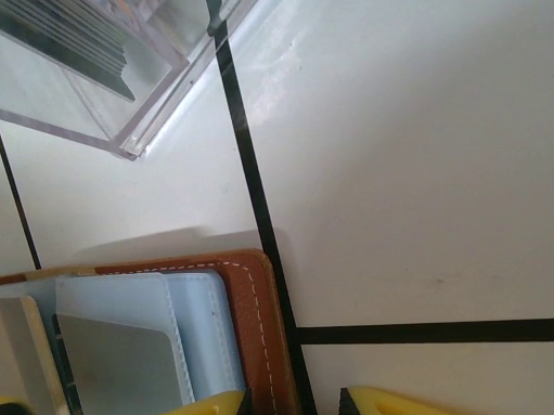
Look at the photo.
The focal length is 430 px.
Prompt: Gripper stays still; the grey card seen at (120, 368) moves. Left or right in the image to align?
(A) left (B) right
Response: B

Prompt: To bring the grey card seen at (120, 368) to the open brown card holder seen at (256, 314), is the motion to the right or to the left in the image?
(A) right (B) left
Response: A

